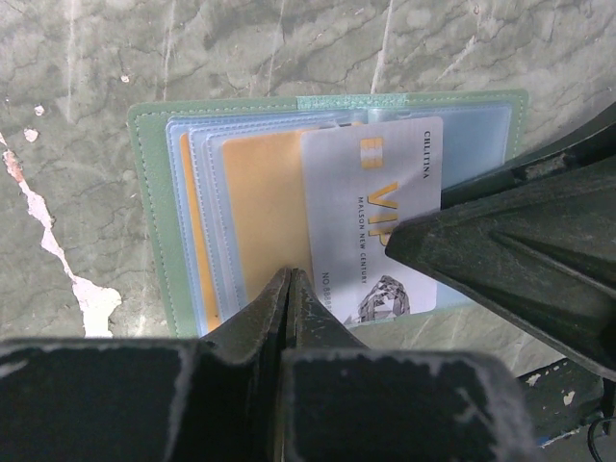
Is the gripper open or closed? Open
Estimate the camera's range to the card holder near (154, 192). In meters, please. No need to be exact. roughly 0.14 m
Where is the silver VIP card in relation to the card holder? The silver VIP card is in the card holder.
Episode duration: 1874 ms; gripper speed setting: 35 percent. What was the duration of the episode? The episode lasted 1874 ms.
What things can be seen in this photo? Card holder, cards, black gripper, marbled surface, cable
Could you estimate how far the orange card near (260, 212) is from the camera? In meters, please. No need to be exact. roughly 0.15 m
